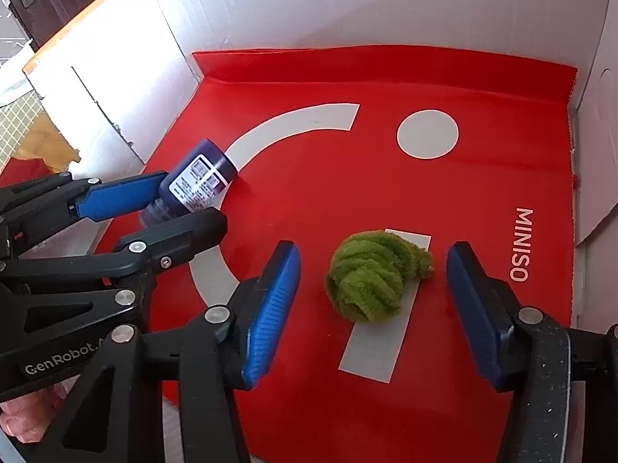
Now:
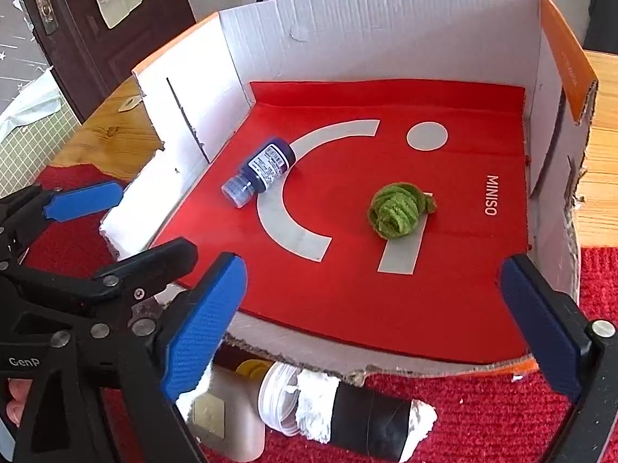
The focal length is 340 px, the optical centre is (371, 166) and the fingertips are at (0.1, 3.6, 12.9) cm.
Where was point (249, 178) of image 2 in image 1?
[171, 207]
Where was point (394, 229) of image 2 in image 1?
[362, 315]
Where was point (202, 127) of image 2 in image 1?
[133, 119]
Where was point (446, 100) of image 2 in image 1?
[457, 77]
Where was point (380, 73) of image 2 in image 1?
[361, 37]
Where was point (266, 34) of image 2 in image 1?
out of view
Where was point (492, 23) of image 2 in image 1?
out of view
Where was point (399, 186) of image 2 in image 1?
[374, 240]
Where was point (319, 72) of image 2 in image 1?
[277, 36]
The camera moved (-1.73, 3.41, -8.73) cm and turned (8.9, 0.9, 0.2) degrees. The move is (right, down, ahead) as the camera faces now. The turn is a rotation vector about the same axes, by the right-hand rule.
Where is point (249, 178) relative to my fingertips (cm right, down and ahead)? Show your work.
Match in image 1: (171, 207)
Lens distortion: too large to triangulate
Estimated depth: about 23.5 cm
Right of the camera: about -8.8 cm
Down from the camera: about 0.9 cm
Offset = (right, down, depth) - fingertips = (-8.8, 0.9, 23.5) - (0.1, 3.6, 12.9) = (-8.9, -2.7, 10.6) cm
Would closing now pinch that exact spot? no
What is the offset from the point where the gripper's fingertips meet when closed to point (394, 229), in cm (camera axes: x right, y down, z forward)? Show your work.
Match in image 1: (362, 315)
Lens distortion: small
Corrected for the turn = (362, 315) rotated by (-8.9, -0.9, -0.2) degrees = (356, 383)
Disparity in y = 383 - 229 = 154 px
Pixels from centre = 383 - 166 = 217 px
Depth = (focal length * move down - pixels from centre * move ahead) / disparity = (340 * 3.41 - 217 * (-8.73)) / 154 = (1159.4 - (-1894.41)) / 154 = 3053.81 / 154 = 19.8 cm
Right of the camera = (x - centre x) * depth / focal length = (394 - 371) * 19.8 / 340 = 1.3 cm
Down from the camera = (y - centre y) * depth / focal length = (229 - 166) * 19.8 / 340 = 3.7 cm
Offset = (right, down, depth) - fingertips = (1.3, 3.7, 19.8) - (0.1, 3.6, 12.9) = (1.2, 0.1, 6.9) cm
Would closing now pinch that exact spot? no
